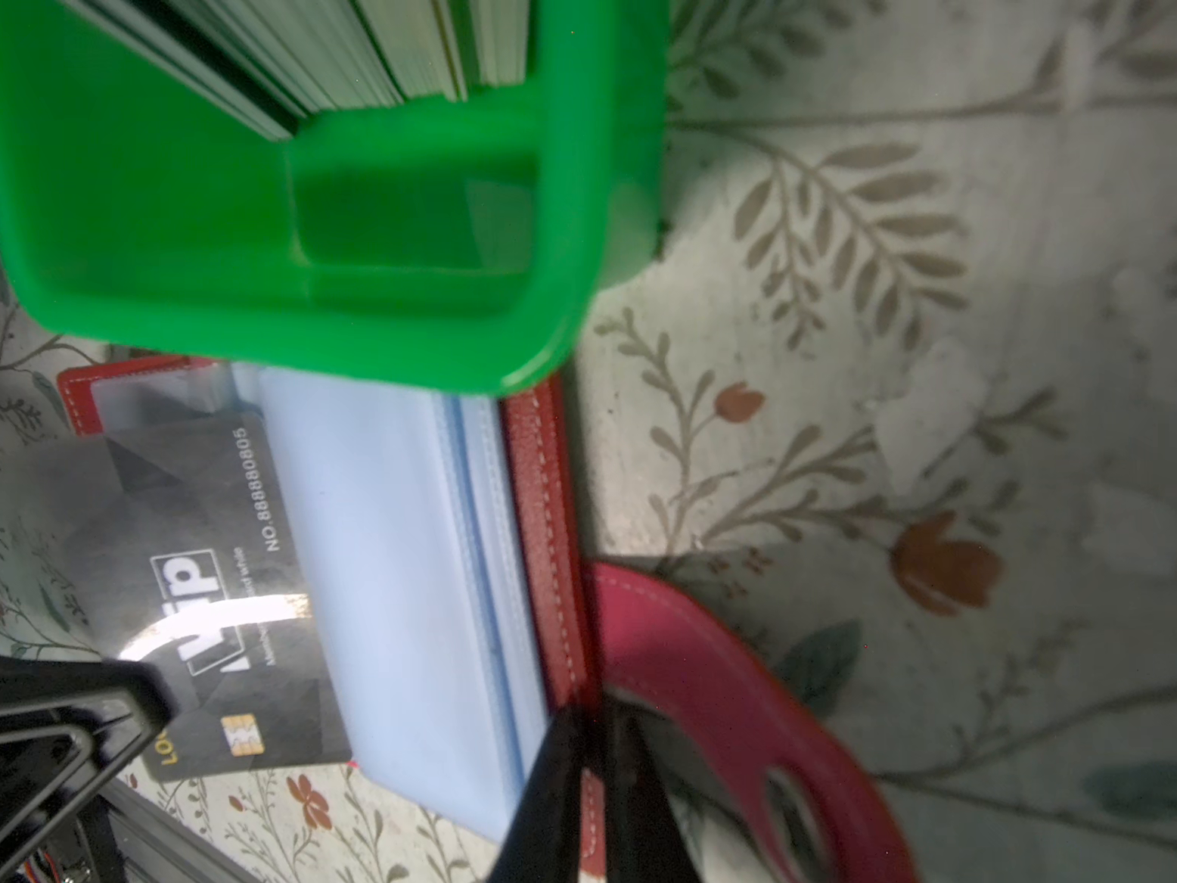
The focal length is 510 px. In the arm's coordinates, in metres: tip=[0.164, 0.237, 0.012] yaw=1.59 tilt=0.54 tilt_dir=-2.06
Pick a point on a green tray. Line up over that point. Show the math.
Green tray: pixel (405, 247)
Going straight down, the gripper lands at: (590, 733)
Gap right in the picture ≈ -0.036 m
Gap up in the picture ≈ 0.082 m
Picture right, in the arm's axes = (cos(yaw), sin(yaw)) = (cos(1.59), sin(1.59)) = (-0.019, 1.000)
Picture up, in the arm's axes = (-sin(yaw), cos(yaw)) = (-1.000, -0.019)
Move = gap right × picture right + gap up × picture up = -0.036 × (-0.019, 1.000) + 0.082 × (-1.000, -0.019) = (-0.081, -0.038) m
New position = tip + move = (0.164, 0.237) + (-0.081, -0.038) = (0.083, 0.199) m
Length of the move = √((-0.081)² + (-0.038)²) = 0.089 m
Lined up before moving (within 0.02 m)? 0.089 ≥ 0.02, so no
